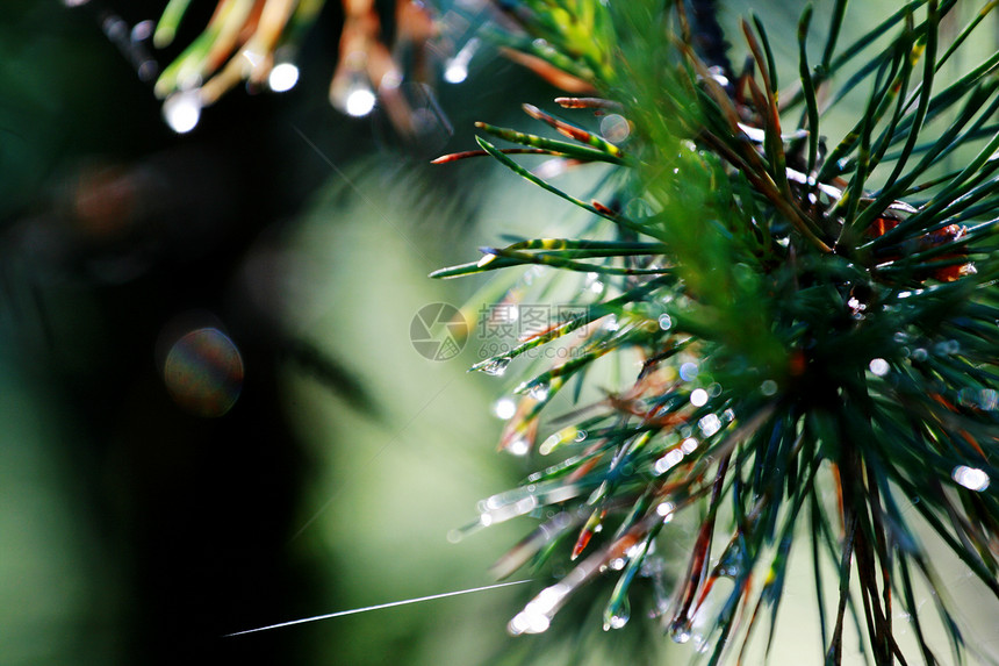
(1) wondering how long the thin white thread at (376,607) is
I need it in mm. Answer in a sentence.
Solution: The longest side of the thin white thread at (376,607) is approximately 50 mm.
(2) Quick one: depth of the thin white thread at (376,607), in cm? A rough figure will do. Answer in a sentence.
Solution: Along the camera's viewing axis, the thin white thread at (376,607) is 12 cm out.
